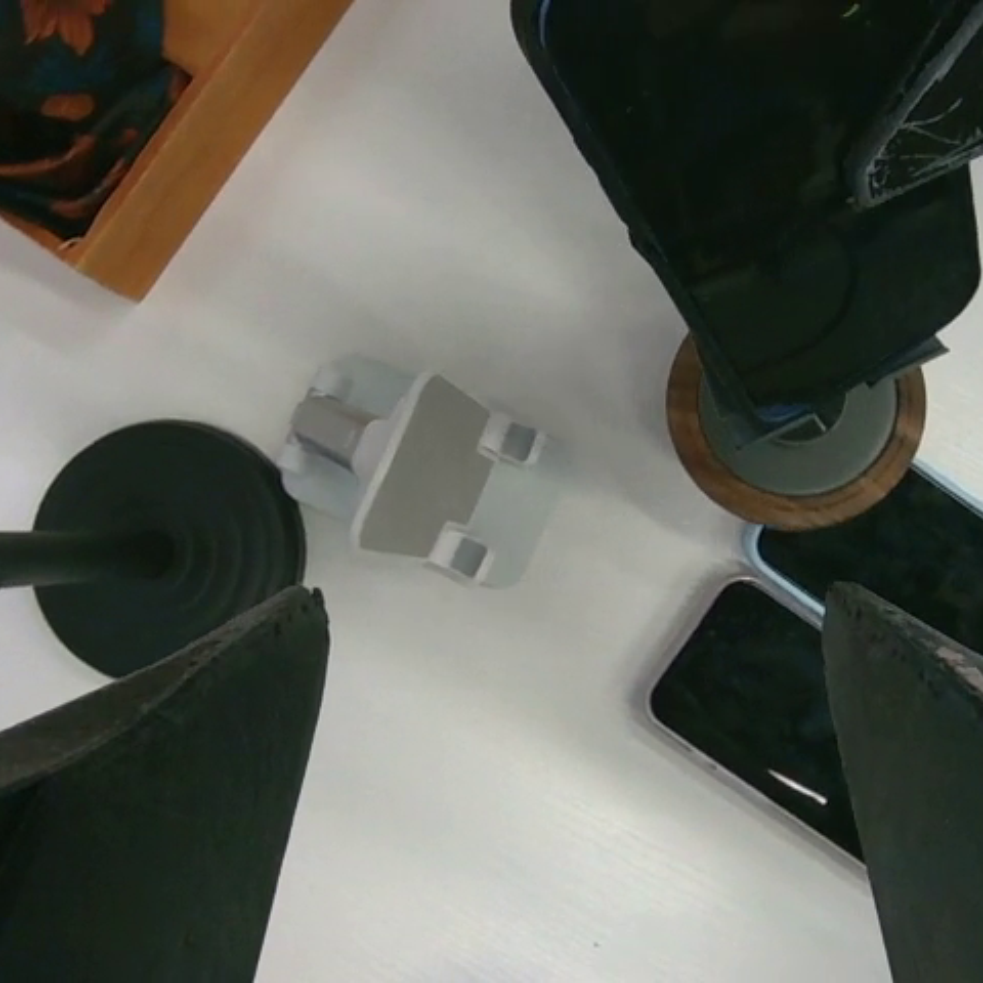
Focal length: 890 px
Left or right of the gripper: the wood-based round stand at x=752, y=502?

right

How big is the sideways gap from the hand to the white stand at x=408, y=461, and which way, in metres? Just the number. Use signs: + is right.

-0.053

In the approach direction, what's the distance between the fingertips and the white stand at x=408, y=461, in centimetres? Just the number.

10.8

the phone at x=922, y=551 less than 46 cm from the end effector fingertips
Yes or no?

yes

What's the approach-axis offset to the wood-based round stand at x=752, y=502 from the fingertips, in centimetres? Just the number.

12.1

